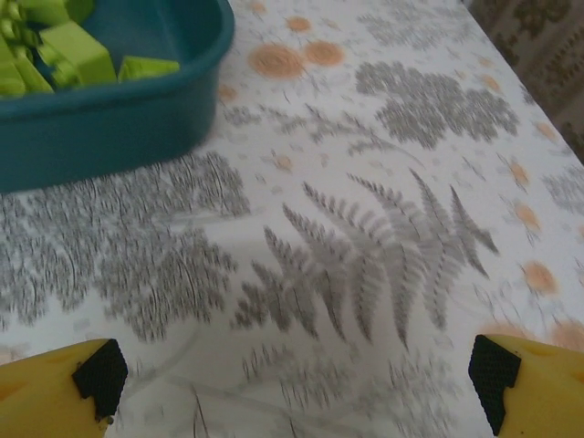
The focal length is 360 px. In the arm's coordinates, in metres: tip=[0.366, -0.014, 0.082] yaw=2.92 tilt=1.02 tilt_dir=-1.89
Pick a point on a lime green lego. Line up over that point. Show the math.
Lime green lego: pixel (82, 63)
Where the gripper would land: (272, 389)
Error right in the picture ~ -0.106 m
Error up in the picture ~ 0.145 m
Picture right, in the arm's axes = (cos(yaw), sin(yaw)) = (cos(2.92), sin(2.92)) = (-0.976, 0.220)
Picture up, in the arm's axes = (-sin(yaw), cos(yaw)) = (-0.220, -0.976)
Move = error right * picture right + error up * picture up = -0.106 * (-0.976, 0.220) + 0.145 * (-0.220, -0.976) = (0.072, -0.165) m
New position = tip + move = (0.366, -0.014) + (0.072, -0.165) = (0.438, -0.179) m
Length of the move = sqrt(0.072**2 + (-0.165)**2) = 0.180 m
Lined up before the move (within 0.02 m)? 0.180 >= 0.02, so no
